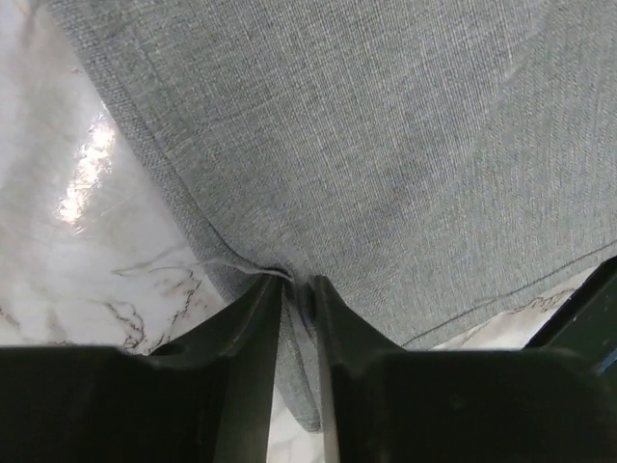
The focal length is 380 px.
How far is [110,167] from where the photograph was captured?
0.398 ft

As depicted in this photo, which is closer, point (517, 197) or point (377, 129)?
point (377, 129)

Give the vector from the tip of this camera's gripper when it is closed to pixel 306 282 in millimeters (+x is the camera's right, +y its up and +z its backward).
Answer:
(4, 0, -6)

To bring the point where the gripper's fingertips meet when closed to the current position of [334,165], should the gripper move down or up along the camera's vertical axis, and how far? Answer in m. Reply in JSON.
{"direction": "up", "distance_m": 0.044}

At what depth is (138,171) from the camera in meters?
0.124

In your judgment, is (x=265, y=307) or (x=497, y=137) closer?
(x=265, y=307)

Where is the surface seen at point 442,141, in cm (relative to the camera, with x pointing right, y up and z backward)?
(5.0, 3.6, -14.3)

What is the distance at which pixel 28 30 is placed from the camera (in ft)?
0.330

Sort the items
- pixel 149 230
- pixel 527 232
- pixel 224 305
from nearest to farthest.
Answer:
pixel 149 230 → pixel 224 305 → pixel 527 232

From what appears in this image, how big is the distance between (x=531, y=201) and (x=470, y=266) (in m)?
0.040

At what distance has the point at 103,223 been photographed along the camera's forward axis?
5.07 inches

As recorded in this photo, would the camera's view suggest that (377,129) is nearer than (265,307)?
No

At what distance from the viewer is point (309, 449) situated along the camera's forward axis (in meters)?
0.217

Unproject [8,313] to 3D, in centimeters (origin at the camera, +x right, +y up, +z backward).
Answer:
(-11.0, -2.8, -13.5)

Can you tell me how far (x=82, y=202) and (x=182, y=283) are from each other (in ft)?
0.149

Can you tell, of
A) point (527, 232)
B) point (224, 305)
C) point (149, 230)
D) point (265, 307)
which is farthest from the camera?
point (527, 232)

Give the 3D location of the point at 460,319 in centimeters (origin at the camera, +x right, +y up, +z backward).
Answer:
(7.5, -4.2, -18.8)

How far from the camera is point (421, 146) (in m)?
0.141

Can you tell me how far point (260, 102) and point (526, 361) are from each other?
109 mm

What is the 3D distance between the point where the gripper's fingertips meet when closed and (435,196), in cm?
6.7

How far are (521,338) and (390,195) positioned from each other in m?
0.139

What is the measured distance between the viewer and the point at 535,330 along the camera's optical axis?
219 mm

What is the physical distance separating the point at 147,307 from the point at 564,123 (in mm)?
185

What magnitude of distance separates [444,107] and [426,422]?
130 millimetres

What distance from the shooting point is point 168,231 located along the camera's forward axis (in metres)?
0.136

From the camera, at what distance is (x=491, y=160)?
0.154 metres

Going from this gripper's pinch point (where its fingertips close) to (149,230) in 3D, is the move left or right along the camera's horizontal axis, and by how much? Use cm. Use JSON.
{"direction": "left", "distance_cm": 5.1}
